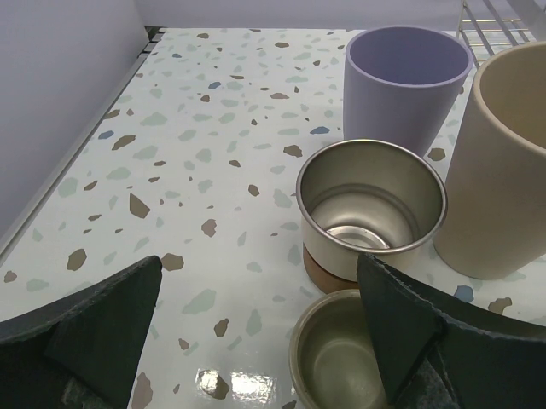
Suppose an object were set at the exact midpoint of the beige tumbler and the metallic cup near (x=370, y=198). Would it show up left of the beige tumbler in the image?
yes

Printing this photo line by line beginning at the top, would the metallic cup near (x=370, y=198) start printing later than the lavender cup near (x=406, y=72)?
yes

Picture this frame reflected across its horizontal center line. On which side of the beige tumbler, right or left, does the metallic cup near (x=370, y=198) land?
left

